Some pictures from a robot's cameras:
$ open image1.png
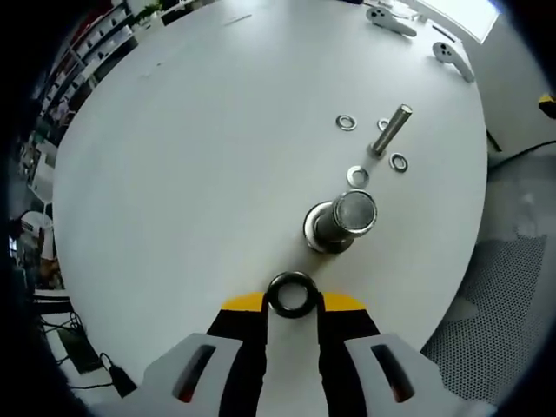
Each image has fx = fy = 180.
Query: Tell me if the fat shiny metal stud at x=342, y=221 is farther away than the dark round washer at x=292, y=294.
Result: No.
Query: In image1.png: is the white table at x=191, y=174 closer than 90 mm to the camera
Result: No.
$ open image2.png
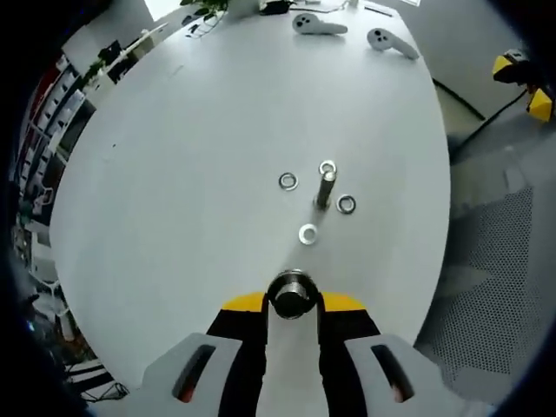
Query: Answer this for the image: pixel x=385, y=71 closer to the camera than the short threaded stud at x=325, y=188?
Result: No.
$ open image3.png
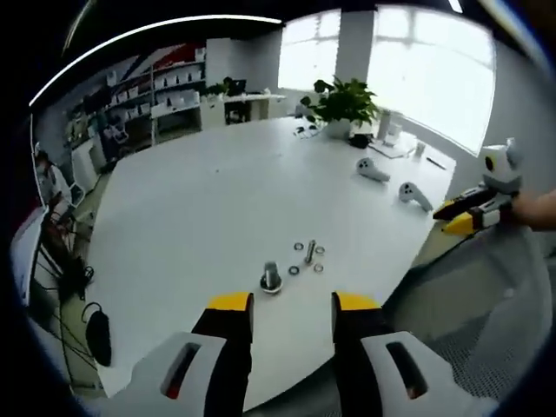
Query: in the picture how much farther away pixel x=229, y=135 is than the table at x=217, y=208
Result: ~446 mm.
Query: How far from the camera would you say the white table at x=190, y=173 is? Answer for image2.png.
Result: ~198 mm.
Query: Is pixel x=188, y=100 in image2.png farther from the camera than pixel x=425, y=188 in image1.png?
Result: Yes.
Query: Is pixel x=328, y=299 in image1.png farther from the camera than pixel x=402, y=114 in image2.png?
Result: No.
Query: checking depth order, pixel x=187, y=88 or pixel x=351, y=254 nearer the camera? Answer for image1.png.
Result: Pixel x=351, y=254.
